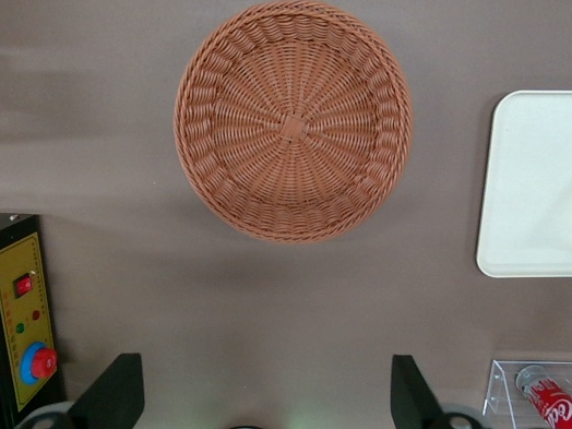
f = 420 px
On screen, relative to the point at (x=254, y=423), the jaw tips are higher.
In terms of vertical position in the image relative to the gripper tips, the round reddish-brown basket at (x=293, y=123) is further up.
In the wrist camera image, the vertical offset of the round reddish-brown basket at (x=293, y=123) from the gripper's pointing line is 0.12 metres up.
